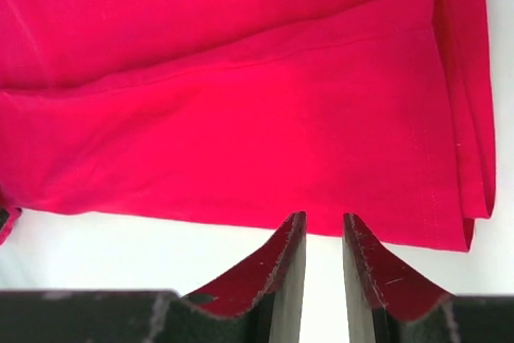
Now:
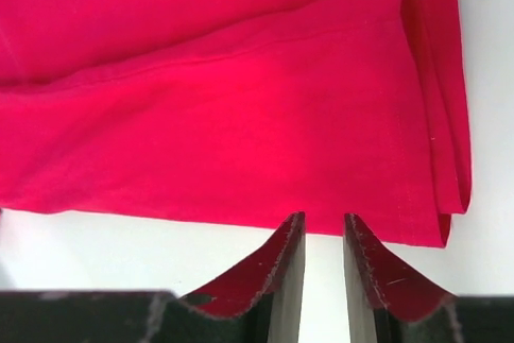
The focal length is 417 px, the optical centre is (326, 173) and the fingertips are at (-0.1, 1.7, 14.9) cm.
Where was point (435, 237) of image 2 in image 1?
[460, 241]
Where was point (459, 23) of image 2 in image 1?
[487, 35]
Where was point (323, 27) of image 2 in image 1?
[355, 35]
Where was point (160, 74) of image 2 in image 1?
[189, 79]
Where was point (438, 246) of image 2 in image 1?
[461, 251]
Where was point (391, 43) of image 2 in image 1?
[421, 51]
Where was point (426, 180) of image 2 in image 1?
[452, 185]
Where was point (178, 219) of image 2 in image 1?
[200, 221]
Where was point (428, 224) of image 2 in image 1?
[452, 228]
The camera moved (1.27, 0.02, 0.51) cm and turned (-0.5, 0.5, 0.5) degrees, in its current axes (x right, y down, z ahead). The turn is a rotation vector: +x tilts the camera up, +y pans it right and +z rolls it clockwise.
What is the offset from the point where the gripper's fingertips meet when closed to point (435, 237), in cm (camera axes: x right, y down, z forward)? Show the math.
In image 1: (460, 241)
Lens distortion: small
With the camera's turn undone = (460, 241) rotated by (0.5, -0.5, -0.5) degrees = (456, 236)
Shift in x = 456 − 435 = 21 px
Pixels from centre = 456 − 326 = 130 px
Depth = (focal length × move right − pixels from centre × move ahead) ÷ shift = (417 × 1.27 − 130 × 0.51) ÷ 21 = (529.59 − 66.3) ÷ 21 = 463.29 ÷ 21 = 22.1 cm
Right of the camera = (x − centre x) × depth ÷ focal length = (435 − 326) × 22.1 ÷ 417 = 5.8 cm
Down from the camera = (y − centre y) × depth ÷ focal length = (237 − 173) × 22.1 ÷ 417 = 3.4 cm
From the fingertips = (right, down, depth) − fingertips = (5.8, 3.4, 22.1) − (-0.1, 1.7, 14.9) = (5.9, 1.7, 7.2) cm
Between the fingers? no
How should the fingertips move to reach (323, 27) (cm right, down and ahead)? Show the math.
In image 1: (355, 35)
Lens distortion: small
With the camera's turn undone = (355, 35) rotated by (0.5, -0.5, -0.5) degrees = (350, 31)
Shift in x = 350 − 323 = 27 px
Pixels from centre = 350 − 326 = 24 px
Depth = (focal length × move right − pixels from centre × move ahead) ÷ shift = (417 × 1.27 − 24 × 0.51) ÷ 27 = (529.59 − 12.24) ÷ 27 = 517.35 ÷ 27 = 19.2 cm
Right of the camera = (x − centre x) × depth ÷ focal length = (323 − 326) × 19.2 ÷ 417 = -0.1 cm
Down from the camera = (y − centre y) × depth ÷ focal length = (27 − 173) × 19.2 ÷ 417 = -6.7 cm
From the fingertips = (right, down, depth) − fingertips = (-0.1, -6.7, 19.2) − (-0.1, 1.7, 14.9) = (0.0, -8.4, 4.3) cm
Between the fingers? no
